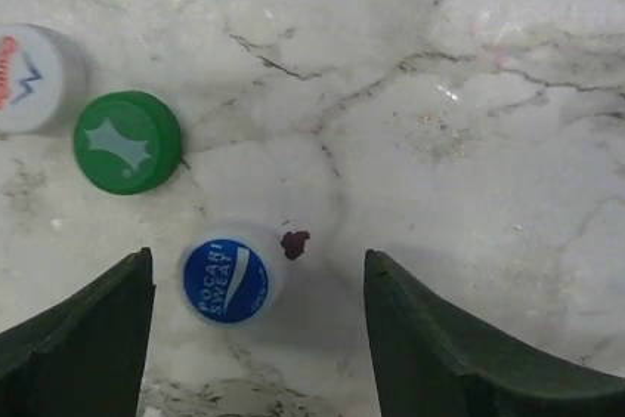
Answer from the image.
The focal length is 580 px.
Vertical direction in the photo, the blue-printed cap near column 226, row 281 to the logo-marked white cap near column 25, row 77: up.
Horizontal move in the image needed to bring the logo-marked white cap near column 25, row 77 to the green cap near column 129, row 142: right.
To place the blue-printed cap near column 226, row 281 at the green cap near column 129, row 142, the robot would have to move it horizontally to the left in the image.
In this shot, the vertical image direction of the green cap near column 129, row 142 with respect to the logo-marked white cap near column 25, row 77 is down.
